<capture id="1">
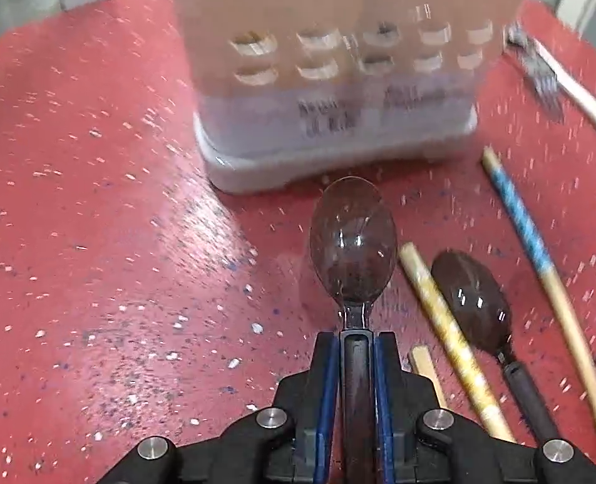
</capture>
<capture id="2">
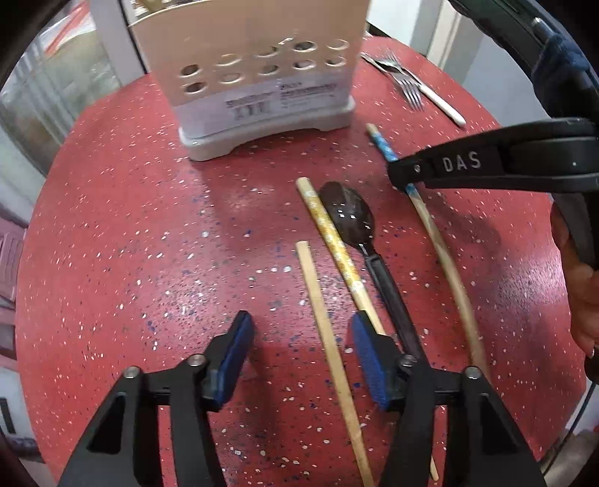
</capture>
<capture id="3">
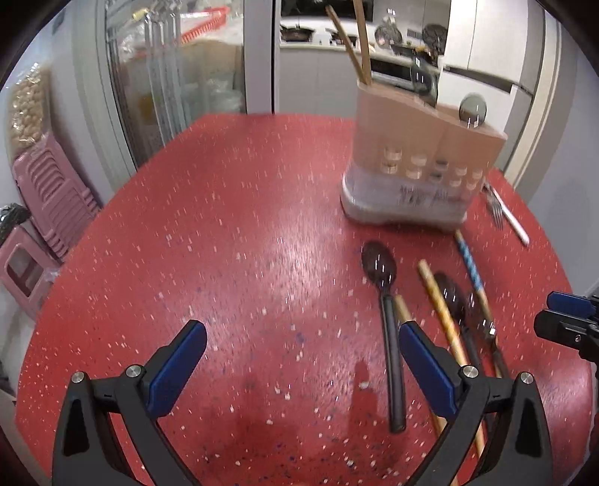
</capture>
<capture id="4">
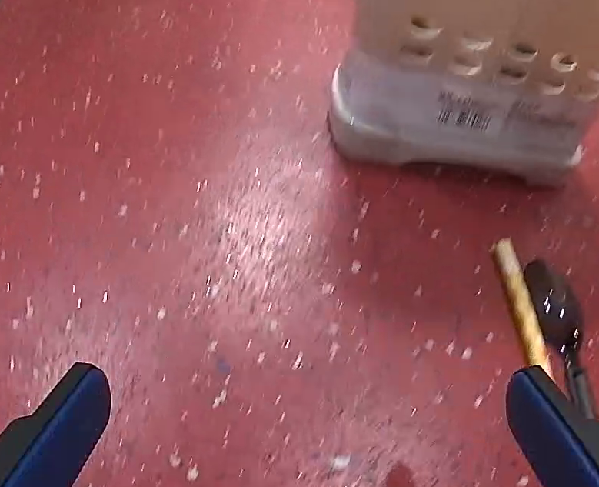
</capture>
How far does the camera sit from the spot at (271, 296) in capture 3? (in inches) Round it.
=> It's 7 inches away.
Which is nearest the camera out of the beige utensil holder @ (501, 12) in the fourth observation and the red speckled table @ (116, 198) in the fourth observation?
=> the beige utensil holder
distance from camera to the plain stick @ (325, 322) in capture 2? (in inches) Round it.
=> Depth: 5 inches.
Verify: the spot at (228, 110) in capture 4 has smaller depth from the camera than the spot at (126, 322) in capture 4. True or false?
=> false
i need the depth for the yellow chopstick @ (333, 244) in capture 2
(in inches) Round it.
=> It's roughly 5 inches from the lens.
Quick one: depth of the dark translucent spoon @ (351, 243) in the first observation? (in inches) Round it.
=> It's 5 inches away.
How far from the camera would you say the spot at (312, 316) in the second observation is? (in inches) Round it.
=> The depth is 5 inches.
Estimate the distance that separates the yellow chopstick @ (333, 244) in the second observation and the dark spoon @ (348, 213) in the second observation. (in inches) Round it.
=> They're about 1 inch apart.
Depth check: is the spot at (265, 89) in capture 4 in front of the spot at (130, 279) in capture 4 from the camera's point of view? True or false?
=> false
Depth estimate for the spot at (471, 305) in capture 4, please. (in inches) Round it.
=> Close to 8 inches.
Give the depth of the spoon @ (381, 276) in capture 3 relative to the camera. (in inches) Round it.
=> Approximately 7 inches.
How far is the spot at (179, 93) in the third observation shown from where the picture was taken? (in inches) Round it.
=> About 19 inches from the camera.
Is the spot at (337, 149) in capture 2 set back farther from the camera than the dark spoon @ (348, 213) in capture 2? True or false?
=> true
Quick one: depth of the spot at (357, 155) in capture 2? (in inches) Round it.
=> 7 inches, roughly.
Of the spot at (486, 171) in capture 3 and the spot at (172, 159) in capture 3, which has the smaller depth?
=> It looks like the spot at (486, 171) in capture 3 is nearer.
